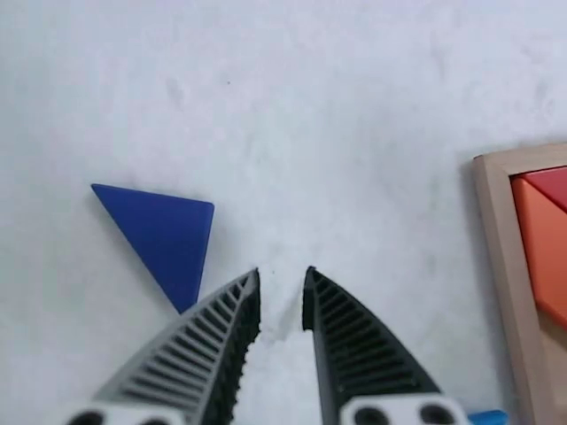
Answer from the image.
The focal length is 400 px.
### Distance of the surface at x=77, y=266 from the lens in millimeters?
approximately 153 mm

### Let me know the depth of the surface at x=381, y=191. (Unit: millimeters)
approximately 159 mm

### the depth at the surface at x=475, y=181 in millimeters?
approximately 161 mm

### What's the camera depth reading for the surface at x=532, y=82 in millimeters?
approximately 165 mm

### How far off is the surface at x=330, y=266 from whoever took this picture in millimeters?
approximately 156 mm

